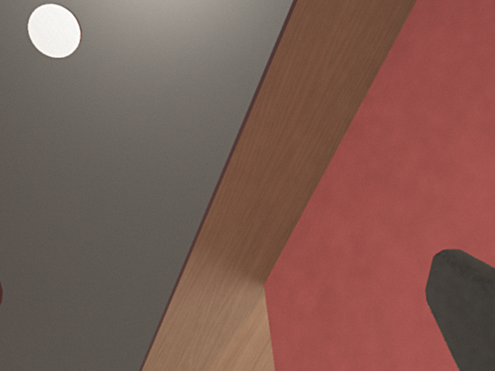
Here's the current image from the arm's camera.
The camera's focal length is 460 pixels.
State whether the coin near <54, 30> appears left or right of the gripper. left
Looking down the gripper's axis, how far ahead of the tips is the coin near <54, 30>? approx. 0.102 meters
